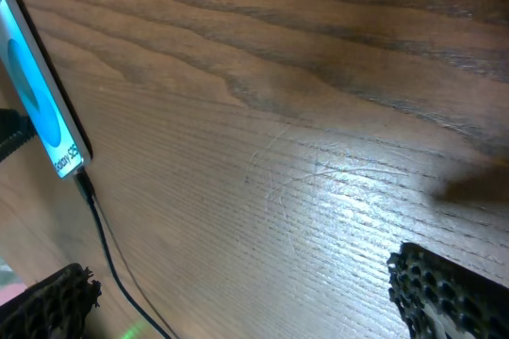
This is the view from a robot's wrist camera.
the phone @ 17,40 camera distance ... 0.24 m
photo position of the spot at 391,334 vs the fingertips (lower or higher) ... Lower
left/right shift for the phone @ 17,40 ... Left by 0.17 m
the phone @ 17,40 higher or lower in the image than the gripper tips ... Higher
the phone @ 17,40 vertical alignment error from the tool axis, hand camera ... Up by 0.06 m
